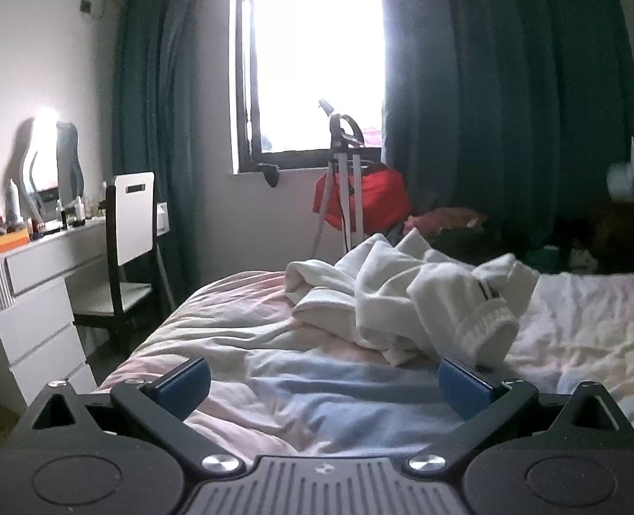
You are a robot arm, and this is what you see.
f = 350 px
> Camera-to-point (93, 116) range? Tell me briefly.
Somewhere near 1.66 m.
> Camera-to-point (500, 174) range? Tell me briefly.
Somewhere near 1.64 m.
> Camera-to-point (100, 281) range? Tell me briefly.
Somewhere near 1.43 m.
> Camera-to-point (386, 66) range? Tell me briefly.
Somewhere near 1.60 m.
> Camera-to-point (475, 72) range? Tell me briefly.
Somewhere near 1.53 m.
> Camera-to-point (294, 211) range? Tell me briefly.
Somewhere near 1.94 m.
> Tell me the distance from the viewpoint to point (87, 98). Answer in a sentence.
I'd say 1.57 m.
